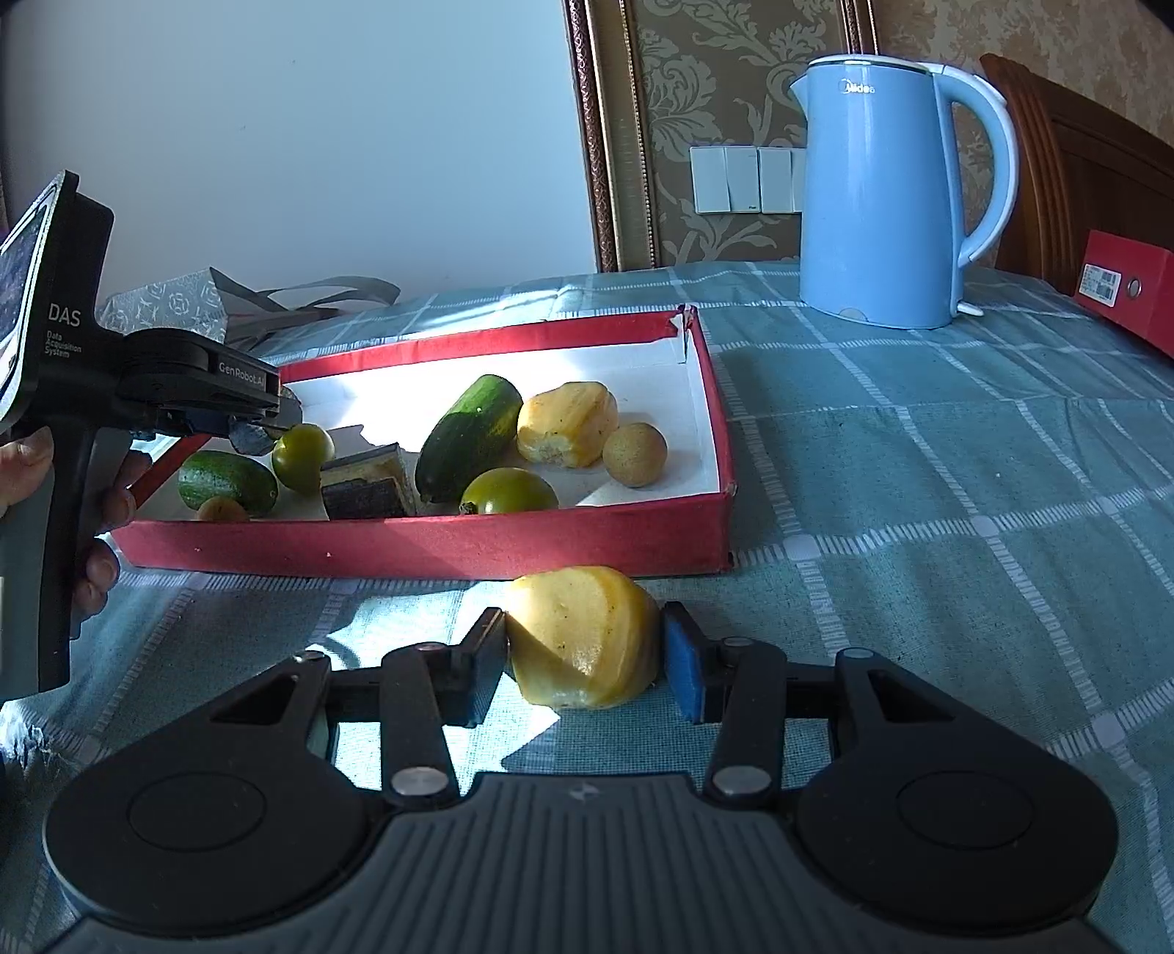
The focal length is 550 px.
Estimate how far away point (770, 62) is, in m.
0.512
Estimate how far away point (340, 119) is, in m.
0.601
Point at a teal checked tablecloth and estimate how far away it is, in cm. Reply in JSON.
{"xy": [954, 456], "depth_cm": 23.0}
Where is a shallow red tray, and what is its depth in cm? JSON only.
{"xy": [440, 547], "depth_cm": 18.7}
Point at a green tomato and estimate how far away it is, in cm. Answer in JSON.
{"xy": [303, 457], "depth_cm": 24.8}
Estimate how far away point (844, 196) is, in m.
0.366
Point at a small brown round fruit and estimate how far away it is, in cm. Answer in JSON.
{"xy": [635, 453], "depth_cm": 22.3}
